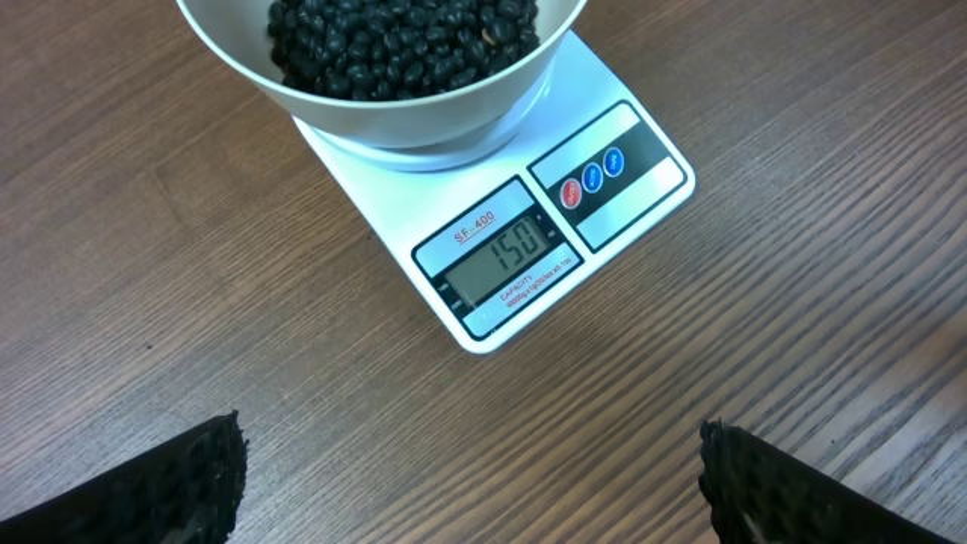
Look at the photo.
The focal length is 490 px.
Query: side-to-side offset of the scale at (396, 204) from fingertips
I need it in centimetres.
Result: left: 4.3 centimetres
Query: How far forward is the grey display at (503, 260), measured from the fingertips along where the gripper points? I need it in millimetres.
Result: 148 millimetres
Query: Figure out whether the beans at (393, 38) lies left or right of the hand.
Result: left
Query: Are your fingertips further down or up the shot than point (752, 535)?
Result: up
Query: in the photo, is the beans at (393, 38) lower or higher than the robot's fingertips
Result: higher
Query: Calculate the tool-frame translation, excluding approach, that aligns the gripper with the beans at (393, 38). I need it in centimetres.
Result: left: 4.0 centimetres, up: 7.1 centimetres
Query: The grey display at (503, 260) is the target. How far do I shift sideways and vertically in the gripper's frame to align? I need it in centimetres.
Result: right: 1.0 centimetres, down: 2.8 centimetres
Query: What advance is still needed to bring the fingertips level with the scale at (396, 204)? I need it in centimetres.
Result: 16.2 centimetres
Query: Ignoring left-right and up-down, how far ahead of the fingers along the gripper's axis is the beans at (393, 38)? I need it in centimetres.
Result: 17.0 centimetres
